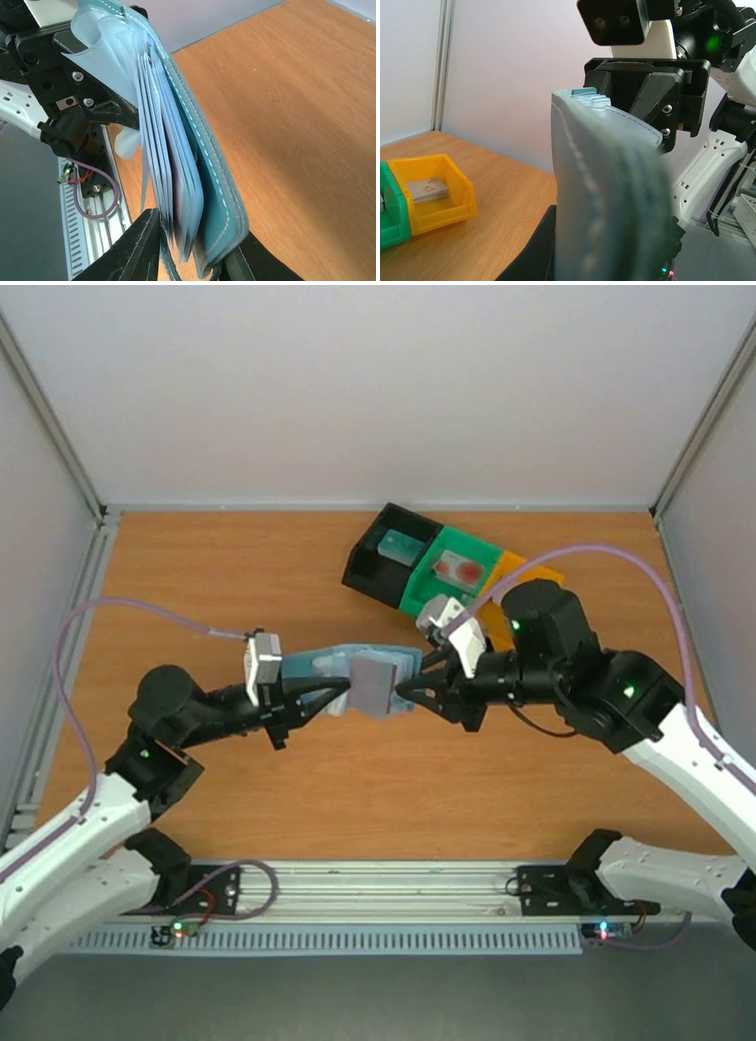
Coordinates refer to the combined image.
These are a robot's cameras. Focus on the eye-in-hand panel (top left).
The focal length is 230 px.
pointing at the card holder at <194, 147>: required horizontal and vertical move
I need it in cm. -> 0.2 right, 3.3 up
